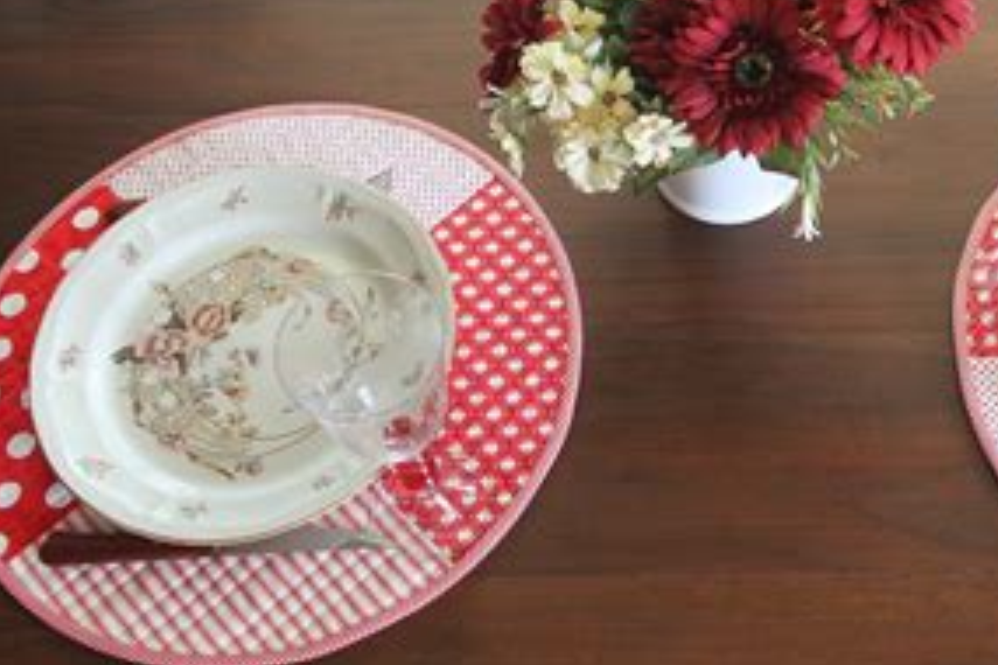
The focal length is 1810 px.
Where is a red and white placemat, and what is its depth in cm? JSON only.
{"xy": [397, 505], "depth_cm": 96.2}
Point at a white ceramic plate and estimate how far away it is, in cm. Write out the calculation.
Position in the image: (204, 355)
Endpoints: (103, 512), (327, 176)
Apparent size = sqrt((327 - 103)^2 + (512 - 176)^2) = 404 px
Actual size ≈ 22.3 cm
Depth = focal length * actual size / apparent size = 1810 * 22.3 / 404 = 99.9 cm
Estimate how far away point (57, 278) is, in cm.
103.3
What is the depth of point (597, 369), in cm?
100.7
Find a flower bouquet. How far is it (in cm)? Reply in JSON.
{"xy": [723, 8], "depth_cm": 85.4}
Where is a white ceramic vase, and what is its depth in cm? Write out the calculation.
Position in the image: (730, 190)
Endpoints: (660, 190), (793, 190)
Apparent size = 793 - 660 = 133 px
Actual size ≈ 7.6 cm
Depth = focal length * actual size / apparent size = 1810 * 7.6 / 133 = 103.4 cm
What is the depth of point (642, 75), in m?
0.90
